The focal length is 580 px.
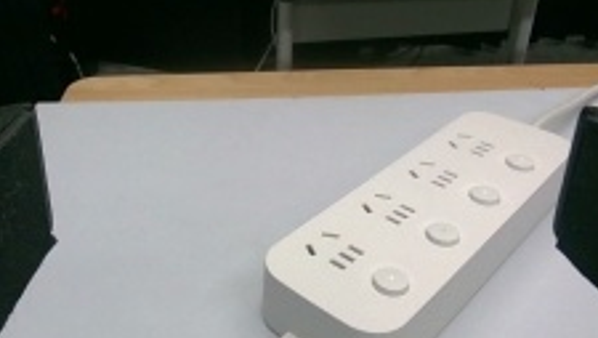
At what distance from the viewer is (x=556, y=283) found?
291 millimetres

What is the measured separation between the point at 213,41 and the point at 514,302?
188.1 cm

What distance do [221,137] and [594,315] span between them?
0.250m

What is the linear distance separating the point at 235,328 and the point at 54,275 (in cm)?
9.8

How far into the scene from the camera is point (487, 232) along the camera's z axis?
0.273m

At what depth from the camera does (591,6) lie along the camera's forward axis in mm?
2513

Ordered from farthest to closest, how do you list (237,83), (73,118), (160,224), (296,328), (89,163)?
(237,83) → (73,118) → (89,163) → (160,224) → (296,328)

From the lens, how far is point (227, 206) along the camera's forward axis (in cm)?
33.6

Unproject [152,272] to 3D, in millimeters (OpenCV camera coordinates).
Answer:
(-74, 52, 286)

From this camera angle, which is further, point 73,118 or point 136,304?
point 73,118

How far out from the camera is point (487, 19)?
1895mm

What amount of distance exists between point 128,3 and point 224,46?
36.3 centimetres

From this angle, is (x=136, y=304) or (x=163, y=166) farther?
(x=163, y=166)

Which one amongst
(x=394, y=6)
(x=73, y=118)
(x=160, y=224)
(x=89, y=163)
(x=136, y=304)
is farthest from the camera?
(x=394, y=6)

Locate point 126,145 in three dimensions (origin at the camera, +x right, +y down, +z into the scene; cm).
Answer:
(-12.1, -1.7, 39.6)

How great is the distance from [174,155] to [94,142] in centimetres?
6.2

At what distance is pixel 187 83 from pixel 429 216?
1.042ft

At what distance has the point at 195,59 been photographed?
81.57 inches

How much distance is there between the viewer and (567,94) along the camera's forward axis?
0.475m

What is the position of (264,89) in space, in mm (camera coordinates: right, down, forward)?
(-32, -72, 517)

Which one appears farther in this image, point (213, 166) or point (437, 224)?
point (213, 166)

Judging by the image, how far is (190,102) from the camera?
18.02 inches

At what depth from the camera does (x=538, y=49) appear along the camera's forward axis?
8.156 feet
